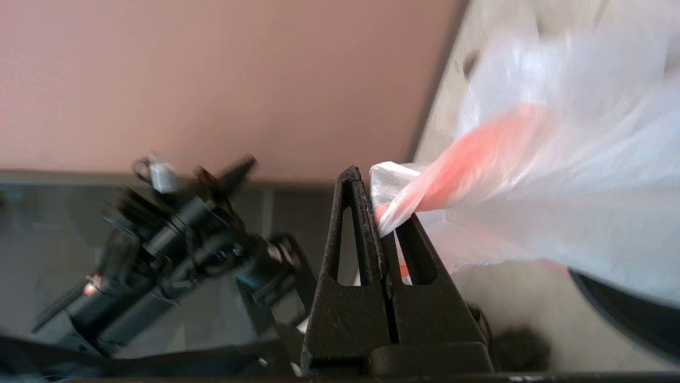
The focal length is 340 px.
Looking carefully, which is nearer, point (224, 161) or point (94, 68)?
point (94, 68)

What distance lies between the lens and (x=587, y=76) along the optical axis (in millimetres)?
513

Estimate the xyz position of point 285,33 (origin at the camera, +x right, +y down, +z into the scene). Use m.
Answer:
(-0.112, -0.309, 0.654)

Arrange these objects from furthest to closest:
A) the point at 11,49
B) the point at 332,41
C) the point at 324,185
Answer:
the point at 324,185 → the point at 332,41 → the point at 11,49

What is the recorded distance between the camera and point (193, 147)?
27.23 inches

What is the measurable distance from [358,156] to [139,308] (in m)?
0.571

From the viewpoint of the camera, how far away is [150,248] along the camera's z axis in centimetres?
49.4

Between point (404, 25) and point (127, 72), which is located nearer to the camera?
point (127, 72)

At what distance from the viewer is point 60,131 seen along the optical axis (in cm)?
58.3

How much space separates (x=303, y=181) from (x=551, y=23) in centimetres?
63.4

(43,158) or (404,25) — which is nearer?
(43,158)

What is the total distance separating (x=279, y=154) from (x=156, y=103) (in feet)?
0.872

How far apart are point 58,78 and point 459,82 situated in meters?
0.831

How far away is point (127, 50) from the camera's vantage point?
561 mm

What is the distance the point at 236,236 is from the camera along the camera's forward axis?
55.6 cm

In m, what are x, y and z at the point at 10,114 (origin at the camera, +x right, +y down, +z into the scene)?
(-0.549, -0.129, 0.547)

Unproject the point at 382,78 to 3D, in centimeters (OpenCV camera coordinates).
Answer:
(9.2, -27.0, 80.3)

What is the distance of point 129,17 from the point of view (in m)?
0.540

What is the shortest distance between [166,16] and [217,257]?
16.19 inches

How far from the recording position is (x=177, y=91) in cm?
62.6

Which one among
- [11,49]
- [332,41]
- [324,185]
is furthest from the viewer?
[324,185]

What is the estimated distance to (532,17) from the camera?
722 millimetres

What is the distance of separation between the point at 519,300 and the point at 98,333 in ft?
2.582
